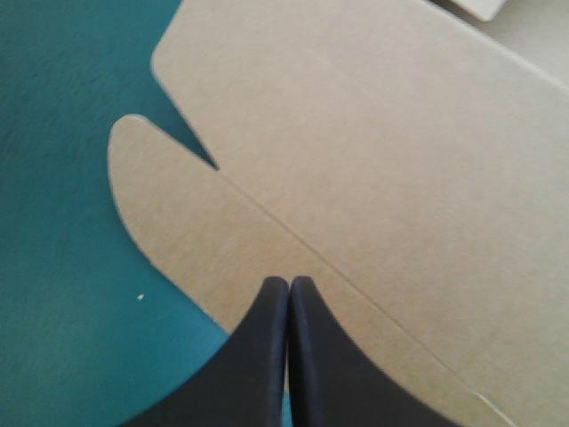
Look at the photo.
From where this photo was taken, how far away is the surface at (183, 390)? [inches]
2.7
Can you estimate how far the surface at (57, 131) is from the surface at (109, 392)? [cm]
23.2
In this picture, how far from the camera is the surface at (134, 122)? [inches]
15.3
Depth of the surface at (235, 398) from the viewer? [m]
0.066
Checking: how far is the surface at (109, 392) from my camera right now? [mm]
341
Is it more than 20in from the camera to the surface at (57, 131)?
no
